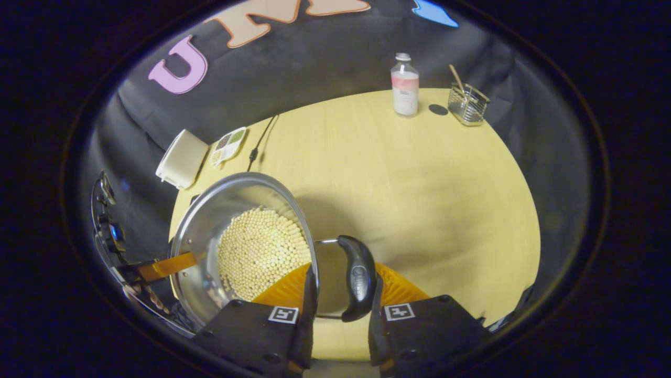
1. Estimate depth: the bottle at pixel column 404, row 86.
0.276m
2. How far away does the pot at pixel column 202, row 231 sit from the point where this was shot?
0.215m
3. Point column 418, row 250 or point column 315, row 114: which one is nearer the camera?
point column 418, row 250
